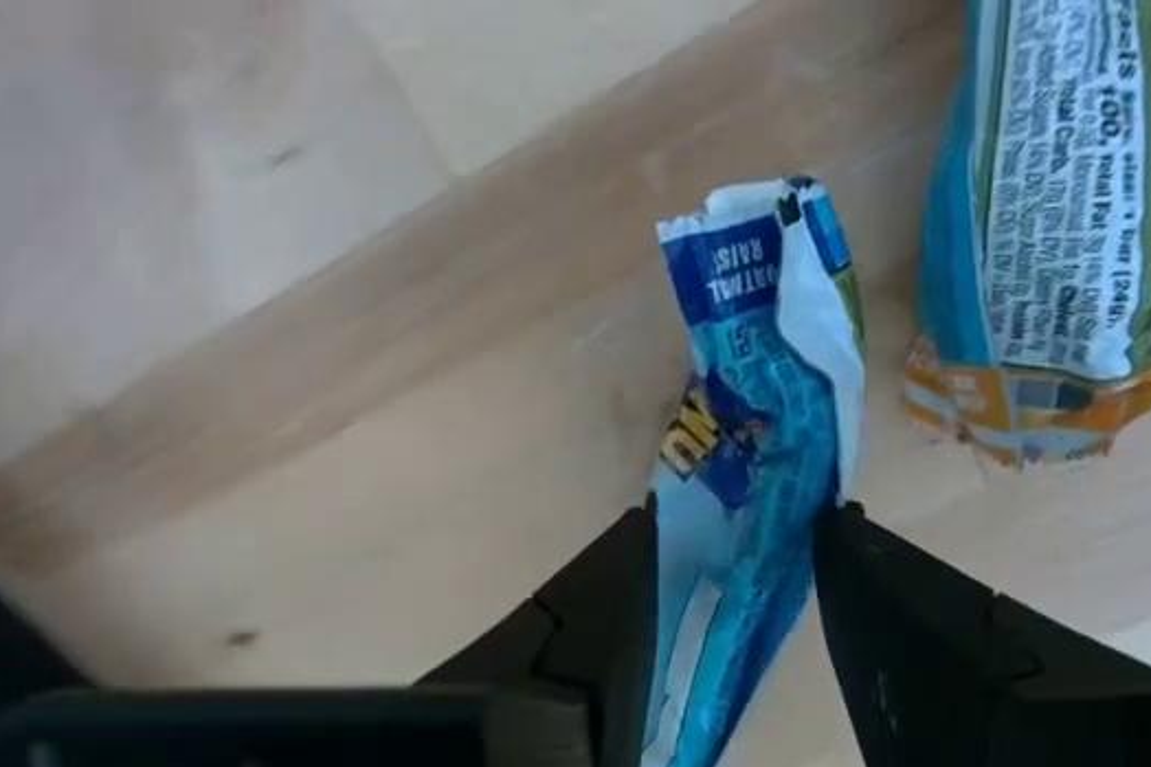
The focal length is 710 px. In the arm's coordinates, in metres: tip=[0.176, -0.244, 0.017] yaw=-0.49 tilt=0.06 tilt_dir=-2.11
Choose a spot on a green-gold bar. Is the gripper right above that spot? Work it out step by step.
Green-gold bar: pixel (1048, 220)
Going straight down, the gripper lands at: (730, 527)
Error right in the picture ≈ 0.043 m
Error up in the picture ≈ 0.045 m
Picture right, in the arm's axes = (cos(yaw), sin(yaw)) = (cos(-0.49), sin(-0.49)) = (0.882, -0.471)
Picture up, in the arm's axes = (-sin(yaw), cos(yaw)) = (0.471, 0.882)
Move = error right · picture right + error up · picture up = 0.043 · (0.882, -0.471) + 0.045 · (0.471, 0.882) = (0.059, 0.019) m
New position = tip + move = (0.176, -0.244) + (0.059, 0.019) = (0.235, -0.225) m
Distance to move = √(0.059² + 0.019²) = 0.062 m
Lined up (within 0.02 m)? 0.062 ≥ 0.02, so no
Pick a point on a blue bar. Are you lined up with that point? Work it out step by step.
Blue bar: pixel (752, 449)
Going straight down, the gripper lands at: (730, 527)
Error right in the picture ≈ 0.002 m
Error up in the picture ≈ 0.015 m
Picture right, in the arm's axes = (cos(yaw), sin(yaw)) = (cos(-0.49), sin(-0.49)) = (0.882, -0.471)
Picture up, in the arm's axes = (-sin(yaw), cos(yaw)) = (0.471, 0.882)
Move = error right · picture right + error up · picture up = 0.002 · (0.882, -0.471) + 0.015 · (0.471, 0.882) = (0.009, 0.012) m
New position = tip + move = (0.176, -0.244) + (0.009, 0.012) = (0.185, -0.232) m
Distance to move = √(0.009² + 0.012²) = 0.015 m
Lined up (within 0.02 m)? 0.015 < 0.02, so yes
